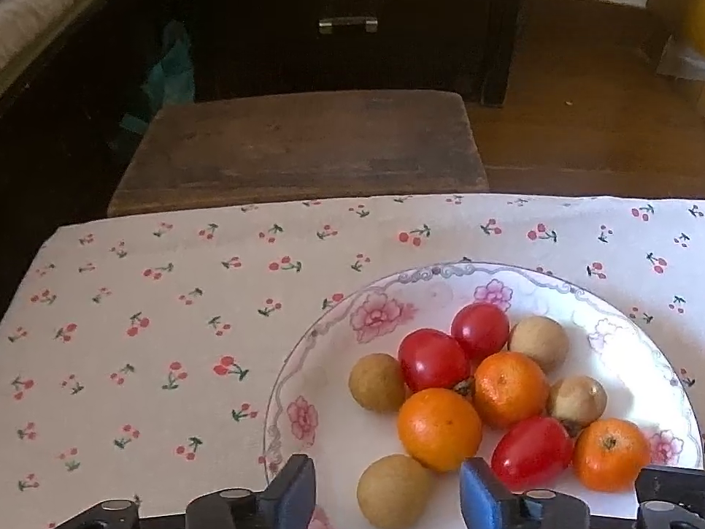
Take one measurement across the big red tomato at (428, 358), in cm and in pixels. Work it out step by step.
Physical size ≈ 3.0 cm
Endpoints: (400, 362), (466, 355)
Size in pixels = √((466 − 400)² + (362 − 355)²) = 66 px
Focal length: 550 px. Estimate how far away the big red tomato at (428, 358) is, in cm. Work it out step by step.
Depth = focal length × physical size / size in pixels = 550 × 3.0 / 66 = 25.0 cm
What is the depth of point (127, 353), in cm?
27.6
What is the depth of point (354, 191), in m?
0.364
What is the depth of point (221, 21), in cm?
73.4
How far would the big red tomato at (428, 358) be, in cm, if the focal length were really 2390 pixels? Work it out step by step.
Depth = focal length × physical size / size in pixels = 2390 × 3.0 / 66 = 108.6 cm
